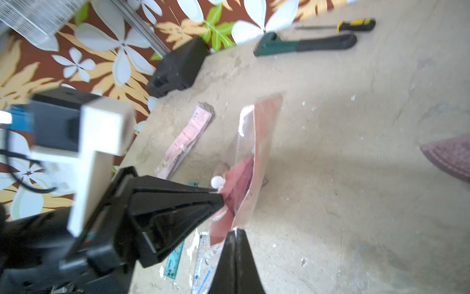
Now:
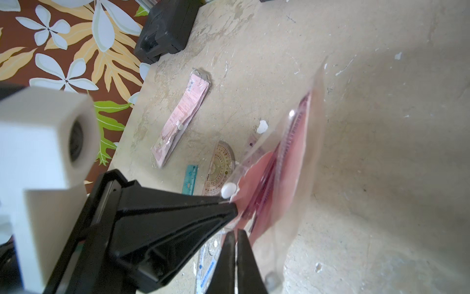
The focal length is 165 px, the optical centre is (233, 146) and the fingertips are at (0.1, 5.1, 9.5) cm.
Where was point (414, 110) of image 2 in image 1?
[366, 134]
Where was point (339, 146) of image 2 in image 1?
[316, 161]
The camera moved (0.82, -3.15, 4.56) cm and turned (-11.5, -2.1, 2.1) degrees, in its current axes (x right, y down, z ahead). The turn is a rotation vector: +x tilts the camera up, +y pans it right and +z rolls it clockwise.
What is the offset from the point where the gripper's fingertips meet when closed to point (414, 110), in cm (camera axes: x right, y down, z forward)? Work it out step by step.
Match in image 1: (366, 134)
Lens distortion: small
With the camera's turn undone = (366, 134) rotated by (11.5, 2.1, -2.1) degrees = (381, 93)
Parallax in x = 381 - 414 = -33 px
Pixels from centre = 381 - 233 = 148 px
Depth = (focal length * move right - pixels from centre * move ahead) / parallax = (165 * 0.82 - 148 * 4.56) / (-33) = (135.3 - 674.88) / (-33) = -539.58 / (-33) = 16.4 cm
Right of the camera ~ 18.0 cm
Down from the camera ~ -3.3 cm
From the fingertips = (right, down, depth) - fingertips = (18.0, -3.3, 16.4) - (0.1, 5.1, 9.5) = (17.9, -8.4, 6.9) cm
Between the fingers? no
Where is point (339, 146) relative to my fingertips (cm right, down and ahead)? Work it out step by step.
Match in image 1: (316, 161)
Lens distortion: small
With the camera's turn undone = (316, 161) rotated by (11.5, 2.1, -2.1) degrees = (324, 124)
Parallax in y = 124 - 146 = -22 px
Pixels from centre = 124 - 146 = -22 px
Depth = (focal length * move down - pixels from centre * move ahead) / parallax = (165 * (-3.15) - (-22) * 4.56) / (-22) = (-519.75 - (-100.32)) / (-22) = -419.43 / (-22) = 19.1 cm
Right of the camera = (x - centre x) * depth / focal length = (339 - 233) * 19.1 / 165 = 12.3 cm
Down from the camera = (y - centre y) * depth / focal length = (146 - 146) * 19.1 / 165 = 0.0 cm
From the fingertips = (right, down, depth) - fingertips = (12.3, 0.0, 19.1) - (0.1, 5.1, 9.5) = (12.2, -5.1, 9.6) cm
Between the fingers? no
